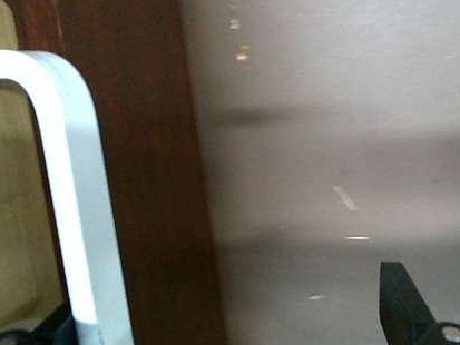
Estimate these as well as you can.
- what sideways move puts the gripper in line with the handle @ (77, 194) (m)? Roughly is fine. Answer in JSON. Count right as positive.
- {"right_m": -0.04}
- you need to point at the handle @ (77, 194) - up or down in your camera picture? Answer in JSON.
- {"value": "up"}
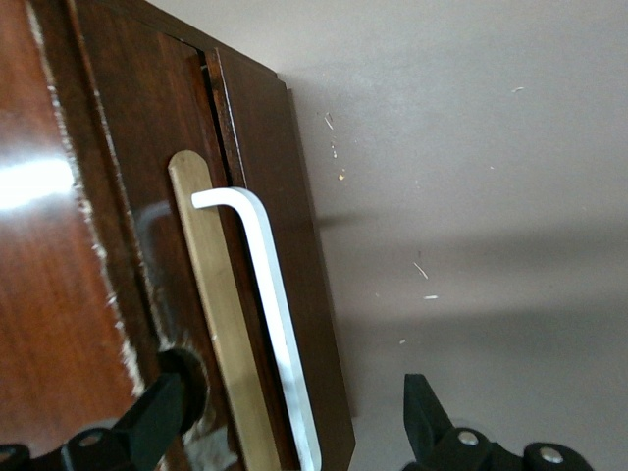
- you need to point at the handle @ (280, 325) - up or down in your camera picture? Answer in JSON.
- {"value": "up"}
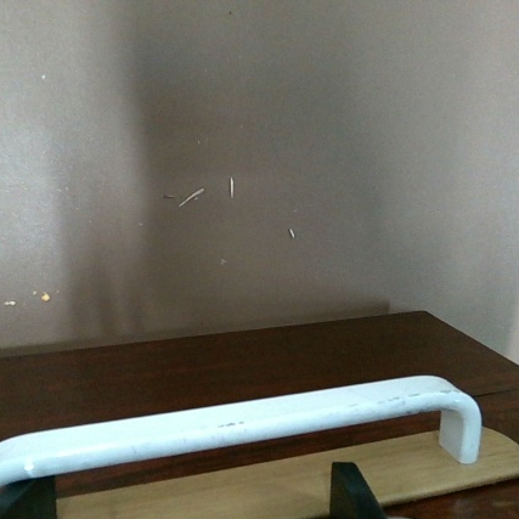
- you need to point at the white handle @ (216, 428) - up or down in your camera picture? Answer in JSON.
- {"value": "up"}
